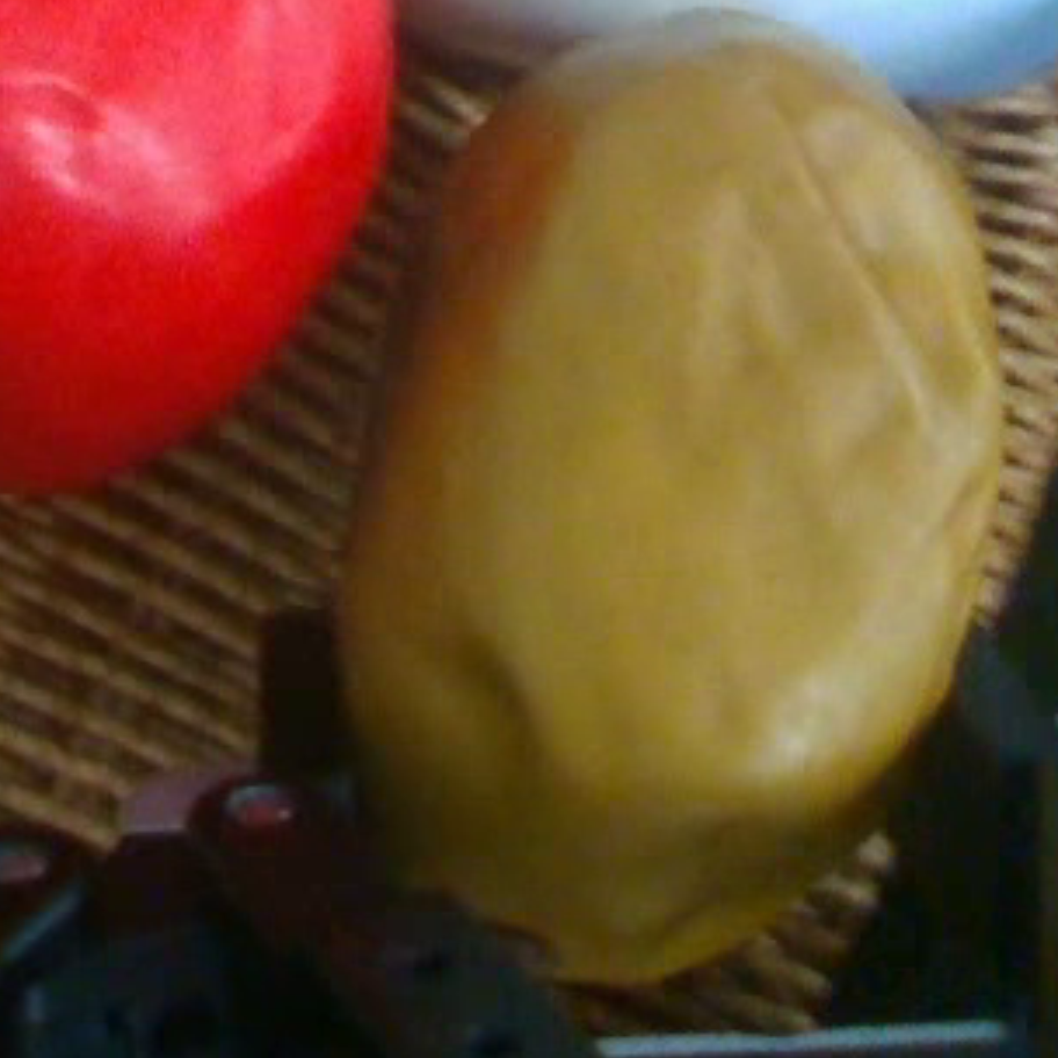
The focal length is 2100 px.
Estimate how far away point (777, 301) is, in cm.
15.0
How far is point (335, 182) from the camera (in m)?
0.178
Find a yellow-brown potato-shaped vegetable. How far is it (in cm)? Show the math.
Pixel: (669, 492)
Endpoints: (549, 956), (813, 47)
Size in the image = √((813 - 549)² + (956 - 47)²) = 947 px
Actual size ≈ 7.2 cm
Depth = focal length · actual size / size in the image = 2100 · 7.2 / 947 = 16.0 cm
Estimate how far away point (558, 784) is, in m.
0.145
